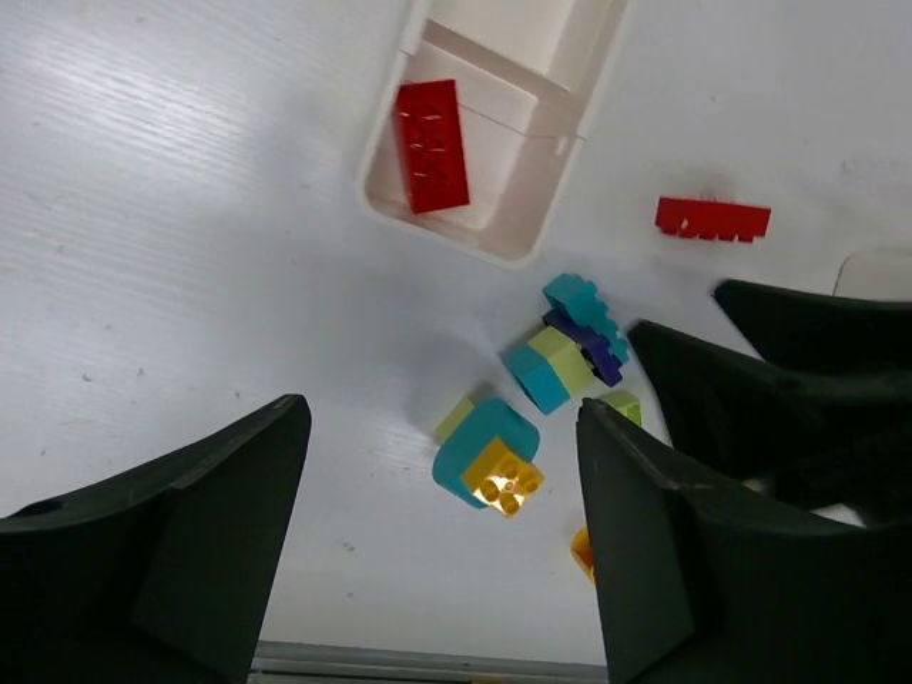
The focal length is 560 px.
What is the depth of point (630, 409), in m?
0.385
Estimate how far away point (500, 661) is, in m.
0.458
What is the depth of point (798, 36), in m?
0.357
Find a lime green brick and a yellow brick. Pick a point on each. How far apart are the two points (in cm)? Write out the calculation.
Lime green brick: pixel (562, 352), depth ≈ 32.4 cm
Yellow brick: pixel (499, 478), depth ≈ 30.3 cm
Offset across the image ≈ 7.7 cm
Depth offset = 32.4 − 30.3 = 2.1 cm
Distance = √(offset across the image² + depth offset²) = √(7.7² + 2.1²) = 8.0 cm
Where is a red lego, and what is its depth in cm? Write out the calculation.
Pixel: (429, 131)
Opposite edges: (422, 84), (438, 209)
Apparent span = √((438 − 422)² + (209 − 84)²) = 126 px
True span ≈ 6.2 cm
Distance = focal length × true span / apparent span = 560 × 6.2 / 126 = 27.6 cm
